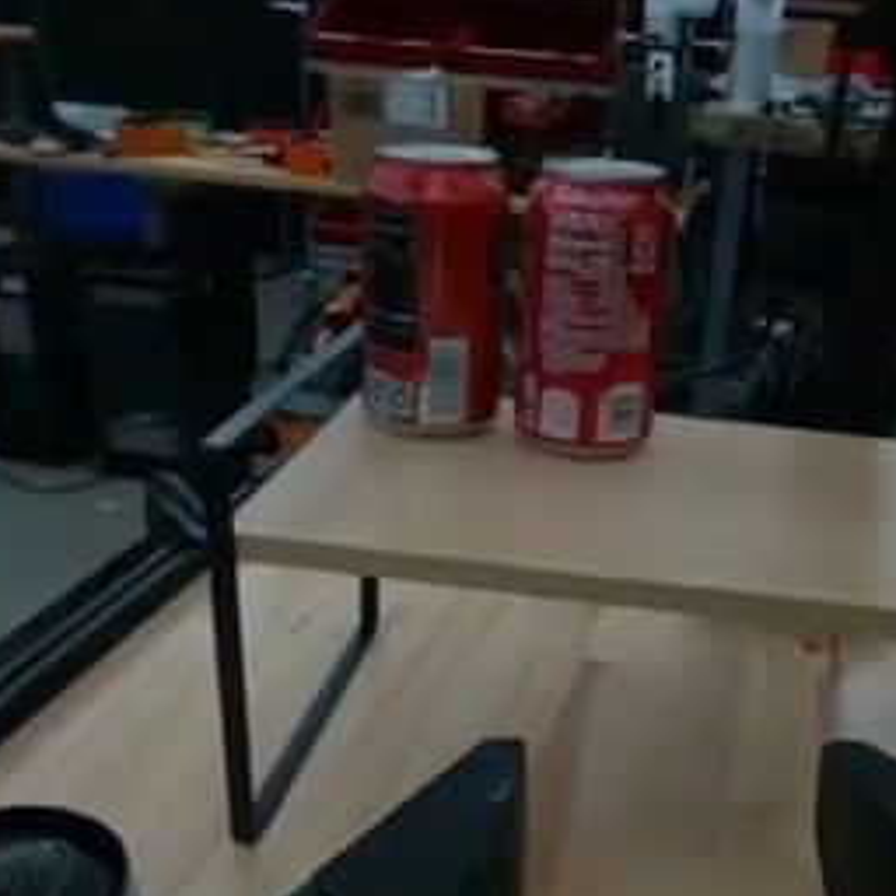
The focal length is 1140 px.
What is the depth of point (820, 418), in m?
0.64
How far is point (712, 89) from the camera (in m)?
2.46
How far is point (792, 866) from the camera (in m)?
0.50
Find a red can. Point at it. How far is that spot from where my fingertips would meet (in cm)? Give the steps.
Where the fingertips would meet: pixel (683, 800), depth ≈ 11.0 cm
Red can: pixel (435, 190), depth ≈ 48.3 cm
Ahead = object depth - fingertip depth = 48.3 - 11.0 = 37.3 cm
Right of the fingertips ≈ -7.1 cm
Down from the fingertips ≈ -19.4 cm
Total distance = √(ahead² + right² + down²) = √(37.3² + (-7.1)² + (-19.4)²) = 42.6 cm
